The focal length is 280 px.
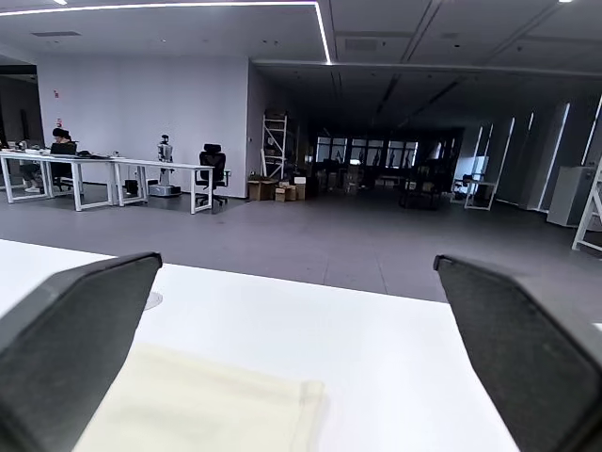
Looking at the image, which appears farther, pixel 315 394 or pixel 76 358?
pixel 315 394

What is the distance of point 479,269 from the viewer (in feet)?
0.244

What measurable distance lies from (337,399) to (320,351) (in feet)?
0.218

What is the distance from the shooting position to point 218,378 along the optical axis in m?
0.269

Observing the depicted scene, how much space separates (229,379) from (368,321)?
7.49 inches

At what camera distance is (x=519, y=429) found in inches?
2.40

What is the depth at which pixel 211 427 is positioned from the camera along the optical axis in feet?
0.721

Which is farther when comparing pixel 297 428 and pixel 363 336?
pixel 363 336

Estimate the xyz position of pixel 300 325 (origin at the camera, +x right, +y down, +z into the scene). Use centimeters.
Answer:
(0.0, 10.4, 36.1)

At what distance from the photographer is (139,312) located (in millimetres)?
87

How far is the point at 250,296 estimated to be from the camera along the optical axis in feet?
1.397

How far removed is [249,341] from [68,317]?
0.283 metres

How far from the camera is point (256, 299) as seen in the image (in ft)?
1.360

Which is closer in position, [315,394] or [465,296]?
[465,296]

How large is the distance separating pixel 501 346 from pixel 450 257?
3.1 cm

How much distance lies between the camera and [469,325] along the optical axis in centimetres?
8.0

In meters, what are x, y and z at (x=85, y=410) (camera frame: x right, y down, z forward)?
(-0.048, 0.037, 0.064)

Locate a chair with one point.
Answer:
(213,160)
